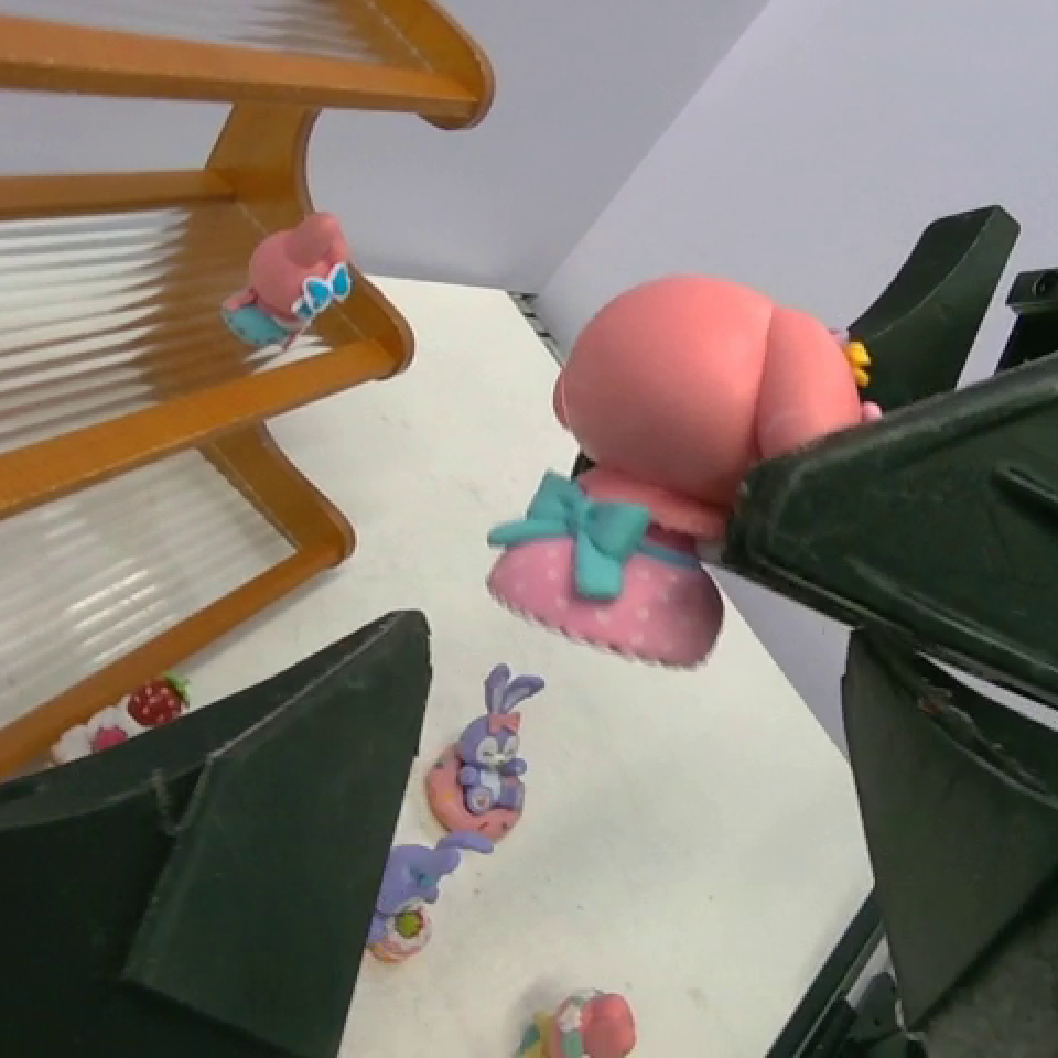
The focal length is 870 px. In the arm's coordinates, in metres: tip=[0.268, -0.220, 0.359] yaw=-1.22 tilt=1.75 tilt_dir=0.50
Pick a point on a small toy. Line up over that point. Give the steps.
Small toy: pixel (300, 274)
Spot straight below the gripper: (631, 638)
Gap right in the picture ≈ -0.102 m
Gap up in the picture ≈ 0.265 m
Picture right, in the arm's axes = (cos(yaw), sin(yaw)) = (cos(-1.22), sin(-1.22)) = (0.344, -0.939)
Picture up, in the arm's axes = (-sin(yaw), cos(yaw)) = (0.939, 0.344)
Move = gap right × picture right + gap up × picture up = -0.102 × (0.344, -0.939) + 0.265 × (0.939, 0.344) = (0.214, 0.187) m
Target = tip + move = (0.268, -0.220) + (0.214, 0.187) = (0.482, -0.033) m
Distance to move = √(0.214² + 0.187²) = 0.284 m
Lined up to begin with (within 0.02 m)? 0.284 ≥ 0.02, so no
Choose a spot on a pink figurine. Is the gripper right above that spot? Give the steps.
Pink figurine: pixel (697, 380)
Spot straight below the gripper: (631, 638)
Gap right in the picture ≈ -0.024 m, ignoring height (the point only appears right of the landing spot because of the viewpoint)
Gap up in the picture ≈ -0.001 m
Picture right, in the arm's axes = (cos(yaw), sin(yaw)) = (cos(-1.22), sin(-1.22)) = (0.344, -0.939)
Picture up, in the arm's axes = (-sin(yaw), cos(yaw)) = (0.939, 0.344)
Move = gap right × picture right + gap up × picture up = -0.024 × (0.344, -0.939) + (-0.001) × (0.939, 0.344) = (-0.009, 0.022) m
Target = tip + move = (0.268, -0.220) + (-0.009, 0.022) = (0.259, -0.198) m
Distance to move = √((-0.009)² + 0.022²) = 0.024 m
Lined up (within 0.02 m)? 0.024 ≥ 0.02, so no
